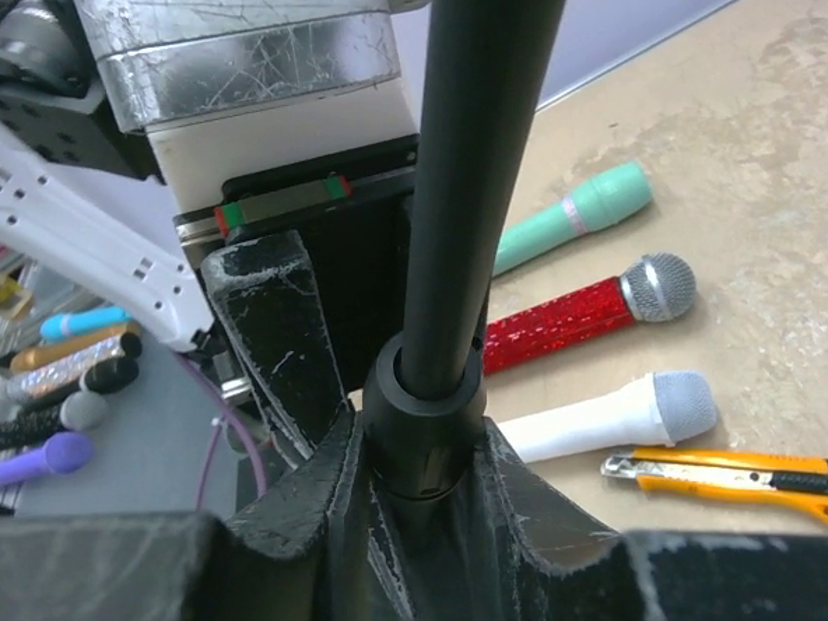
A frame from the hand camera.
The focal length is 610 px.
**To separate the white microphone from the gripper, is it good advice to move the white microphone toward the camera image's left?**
No.

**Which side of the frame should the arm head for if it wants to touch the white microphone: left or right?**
Right.

